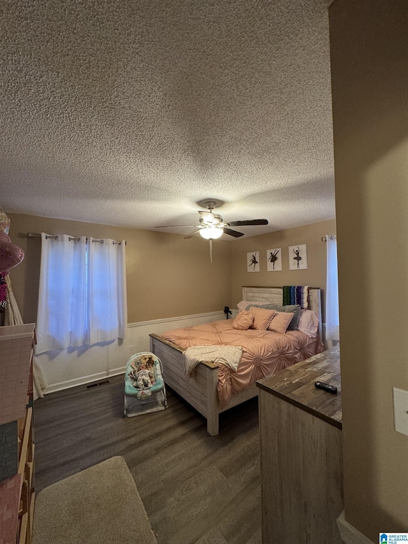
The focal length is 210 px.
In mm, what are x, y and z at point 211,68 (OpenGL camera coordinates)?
(32, 898, -912)

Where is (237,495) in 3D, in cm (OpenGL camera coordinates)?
(24, -161, -149)

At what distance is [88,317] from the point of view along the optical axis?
3.21 meters

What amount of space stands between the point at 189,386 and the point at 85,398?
1482 millimetres

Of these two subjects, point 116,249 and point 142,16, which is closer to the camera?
point 142,16

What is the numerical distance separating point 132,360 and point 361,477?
259 cm

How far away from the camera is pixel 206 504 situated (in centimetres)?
143

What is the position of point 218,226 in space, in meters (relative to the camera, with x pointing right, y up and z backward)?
(0.18, 0.56, -2.55)

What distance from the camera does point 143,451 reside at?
189 centimetres

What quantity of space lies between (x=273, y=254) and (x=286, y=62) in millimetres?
3520

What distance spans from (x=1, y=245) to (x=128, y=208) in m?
2.17

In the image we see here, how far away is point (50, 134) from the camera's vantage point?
133 centimetres

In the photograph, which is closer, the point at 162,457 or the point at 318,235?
the point at 162,457

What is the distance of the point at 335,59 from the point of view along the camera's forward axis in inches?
27.9

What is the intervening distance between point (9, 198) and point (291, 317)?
3990 millimetres

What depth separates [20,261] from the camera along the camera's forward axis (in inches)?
30.7

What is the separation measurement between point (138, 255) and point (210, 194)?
2016 millimetres

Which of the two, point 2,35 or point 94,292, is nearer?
point 2,35

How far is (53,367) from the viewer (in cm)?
299

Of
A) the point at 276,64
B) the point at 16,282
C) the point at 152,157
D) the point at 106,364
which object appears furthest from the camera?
the point at 106,364

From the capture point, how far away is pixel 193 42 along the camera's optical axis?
804 mm

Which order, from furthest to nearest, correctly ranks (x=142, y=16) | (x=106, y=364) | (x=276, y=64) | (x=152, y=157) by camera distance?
(x=106, y=364), (x=152, y=157), (x=276, y=64), (x=142, y=16)

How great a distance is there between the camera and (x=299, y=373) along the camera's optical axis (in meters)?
1.28
